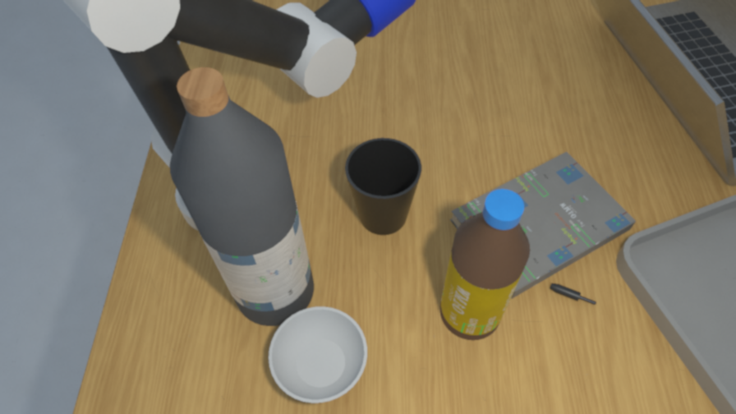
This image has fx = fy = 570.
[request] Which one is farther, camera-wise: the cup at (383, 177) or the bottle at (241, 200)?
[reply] The cup
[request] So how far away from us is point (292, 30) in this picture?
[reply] 55.4 cm
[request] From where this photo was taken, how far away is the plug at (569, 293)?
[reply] 61.1 cm
